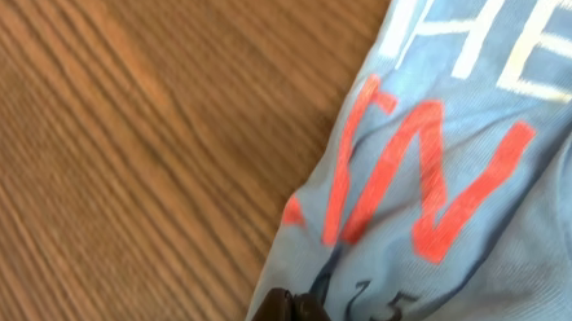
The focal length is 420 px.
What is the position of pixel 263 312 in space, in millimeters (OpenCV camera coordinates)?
(-4, 29, 80)

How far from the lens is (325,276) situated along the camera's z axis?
12.4cm

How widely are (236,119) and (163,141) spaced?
0.028 meters

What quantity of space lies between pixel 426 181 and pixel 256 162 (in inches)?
2.30

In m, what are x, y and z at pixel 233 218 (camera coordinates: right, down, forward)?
(-0.018, 0.020, 0.147)

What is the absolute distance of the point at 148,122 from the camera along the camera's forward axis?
16.1 cm

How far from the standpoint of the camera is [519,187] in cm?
12.3

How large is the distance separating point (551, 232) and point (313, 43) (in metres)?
0.102

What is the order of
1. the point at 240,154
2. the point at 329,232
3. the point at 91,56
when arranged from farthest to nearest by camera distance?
the point at 91,56 → the point at 240,154 → the point at 329,232

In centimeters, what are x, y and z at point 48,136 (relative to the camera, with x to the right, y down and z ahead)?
(-9.3, -0.9, 16.6)

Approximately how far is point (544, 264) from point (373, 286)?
0.153 feet

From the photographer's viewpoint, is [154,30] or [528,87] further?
[154,30]

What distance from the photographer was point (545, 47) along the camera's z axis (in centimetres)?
13.3

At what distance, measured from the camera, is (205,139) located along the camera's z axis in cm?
15.6

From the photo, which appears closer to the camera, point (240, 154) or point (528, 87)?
point (528, 87)

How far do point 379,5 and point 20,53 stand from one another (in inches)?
5.92

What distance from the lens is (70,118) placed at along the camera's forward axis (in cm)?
16.6

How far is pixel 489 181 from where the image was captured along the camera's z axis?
0.407ft

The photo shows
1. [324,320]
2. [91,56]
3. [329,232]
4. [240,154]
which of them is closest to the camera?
[324,320]

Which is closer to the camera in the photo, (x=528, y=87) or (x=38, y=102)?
(x=528, y=87)

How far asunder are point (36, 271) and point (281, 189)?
9.3 centimetres

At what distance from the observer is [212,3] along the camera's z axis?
172 millimetres

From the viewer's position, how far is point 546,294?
0.108 m
